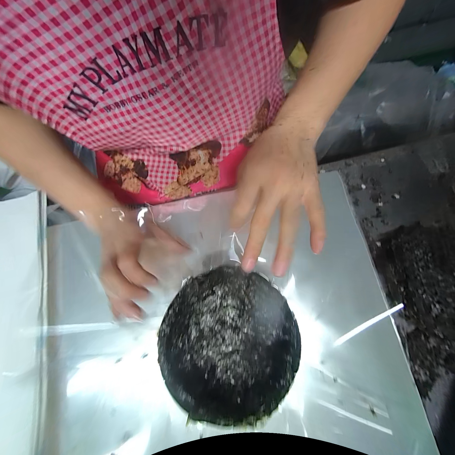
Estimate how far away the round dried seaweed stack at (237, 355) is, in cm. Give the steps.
Opposite edges: (228, 264), (228, 426)
Physical size ≈ 21.9 cm
Size in pixels = 426 - 264 = 162 px
Focal length ≈ 200 px
Depth = focal length · physical size / size in pixels = 200 · 21.9 / 162 = 27.0 cm
